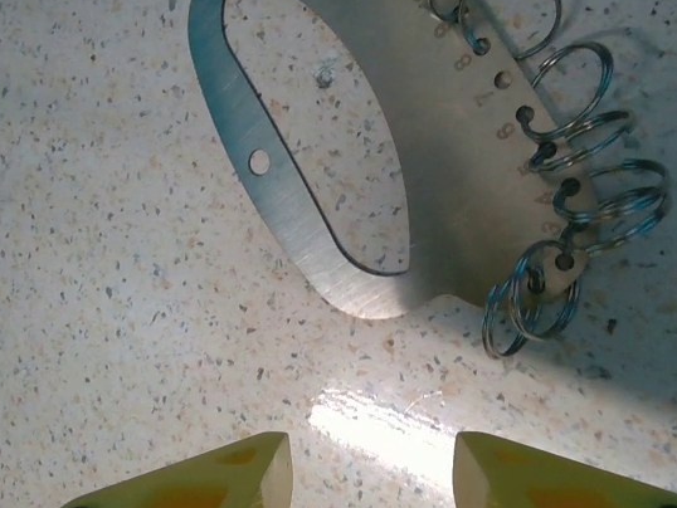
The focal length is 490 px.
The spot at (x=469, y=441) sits 3.2 in from the camera.
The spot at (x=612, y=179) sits 4.3 in from the camera.
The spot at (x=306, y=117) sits 5.7 in from the camera.
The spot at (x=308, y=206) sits 5.8 in from the camera.
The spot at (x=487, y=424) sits 5.0 in from the camera.
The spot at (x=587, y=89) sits 4.4 in from the camera.
